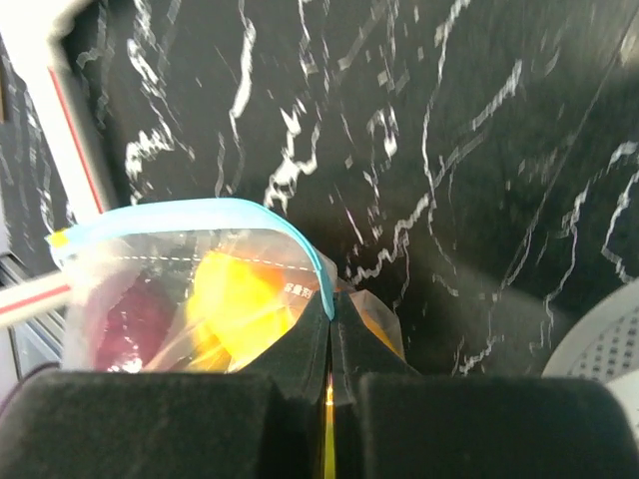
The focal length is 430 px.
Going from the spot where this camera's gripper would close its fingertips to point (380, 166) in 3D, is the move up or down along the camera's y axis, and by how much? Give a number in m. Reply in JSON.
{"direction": "up", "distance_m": 0.054}

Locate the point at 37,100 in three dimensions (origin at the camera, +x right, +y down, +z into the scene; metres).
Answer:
(-0.202, -0.100, 0.316)

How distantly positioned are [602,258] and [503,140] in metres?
0.06

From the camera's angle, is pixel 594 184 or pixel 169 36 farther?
pixel 169 36

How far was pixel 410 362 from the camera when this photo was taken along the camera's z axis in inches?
8.54

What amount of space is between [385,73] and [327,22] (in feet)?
0.12

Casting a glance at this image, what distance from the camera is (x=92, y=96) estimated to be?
12.76 inches

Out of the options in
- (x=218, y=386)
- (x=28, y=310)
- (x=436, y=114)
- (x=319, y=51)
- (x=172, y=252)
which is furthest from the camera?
(x=28, y=310)

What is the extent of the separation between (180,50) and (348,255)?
156 millimetres

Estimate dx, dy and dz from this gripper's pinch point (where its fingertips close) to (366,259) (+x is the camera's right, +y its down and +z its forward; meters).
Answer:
(0.020, -0.010, 0.067)

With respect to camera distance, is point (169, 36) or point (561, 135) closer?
point (561, 135)

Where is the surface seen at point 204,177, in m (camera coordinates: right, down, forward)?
(-0.072, -0.039, 0.274)

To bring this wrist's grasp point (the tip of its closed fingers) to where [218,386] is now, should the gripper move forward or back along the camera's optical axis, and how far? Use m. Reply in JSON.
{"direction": "back", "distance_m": 0.116}

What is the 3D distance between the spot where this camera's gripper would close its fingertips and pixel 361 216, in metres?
0.07

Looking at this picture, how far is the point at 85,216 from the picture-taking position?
0.33 metres

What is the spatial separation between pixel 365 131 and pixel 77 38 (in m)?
0.25

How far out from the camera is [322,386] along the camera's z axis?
74mm

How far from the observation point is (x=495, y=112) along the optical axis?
6.36 inches

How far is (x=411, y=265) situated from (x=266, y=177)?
0.10 m

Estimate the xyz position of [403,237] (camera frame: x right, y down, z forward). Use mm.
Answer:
(39, -1, 200)

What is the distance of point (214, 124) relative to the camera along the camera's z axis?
0.26 meters

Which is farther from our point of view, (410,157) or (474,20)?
(410,157)

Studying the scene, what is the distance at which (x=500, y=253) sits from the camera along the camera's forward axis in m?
0.17

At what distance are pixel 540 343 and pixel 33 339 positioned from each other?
0.61 m

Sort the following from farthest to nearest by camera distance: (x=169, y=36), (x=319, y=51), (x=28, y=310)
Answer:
1. (x=28, y=310)
2. (x=169, y=36)
3. (x=319, y=51)

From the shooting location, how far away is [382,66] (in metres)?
0.18

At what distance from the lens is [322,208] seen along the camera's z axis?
0.734 feet
